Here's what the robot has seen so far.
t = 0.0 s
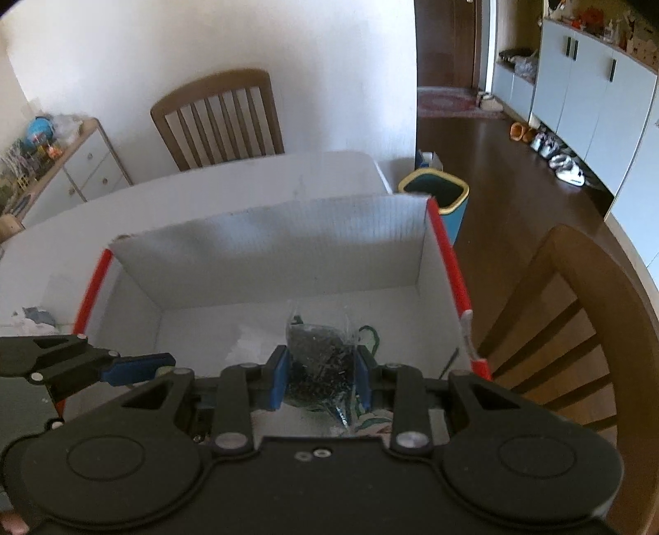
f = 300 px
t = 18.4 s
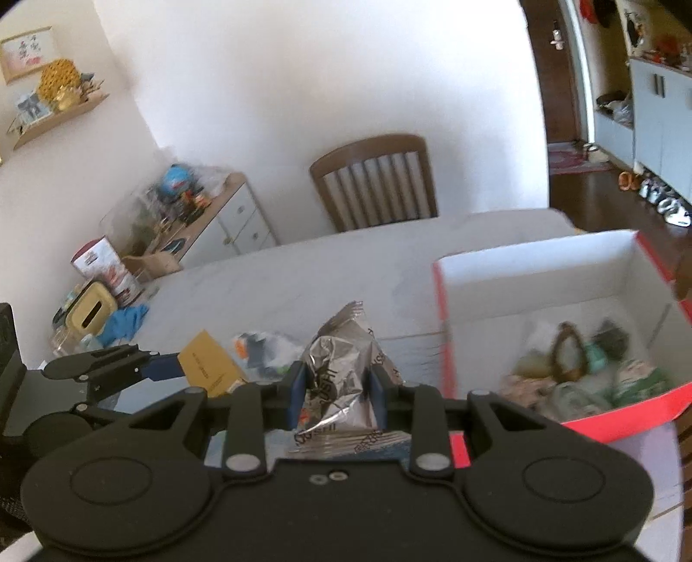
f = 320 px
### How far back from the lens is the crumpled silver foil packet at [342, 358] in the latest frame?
0.141 m.

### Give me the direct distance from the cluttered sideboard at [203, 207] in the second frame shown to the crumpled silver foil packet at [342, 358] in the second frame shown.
1.186 m.

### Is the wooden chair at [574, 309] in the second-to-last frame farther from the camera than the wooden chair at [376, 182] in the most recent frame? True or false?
False.

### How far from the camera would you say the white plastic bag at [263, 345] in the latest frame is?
0.432 m.

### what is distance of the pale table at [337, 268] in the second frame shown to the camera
0.595 m.

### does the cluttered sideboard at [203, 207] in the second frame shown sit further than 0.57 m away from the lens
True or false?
True.

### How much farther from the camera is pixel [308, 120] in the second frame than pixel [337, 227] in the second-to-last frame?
0.889 m.

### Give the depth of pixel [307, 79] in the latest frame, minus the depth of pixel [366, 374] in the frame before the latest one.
0.892 m.

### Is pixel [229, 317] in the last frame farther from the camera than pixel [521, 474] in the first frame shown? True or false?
True.

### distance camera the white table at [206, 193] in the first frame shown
0.425 m.

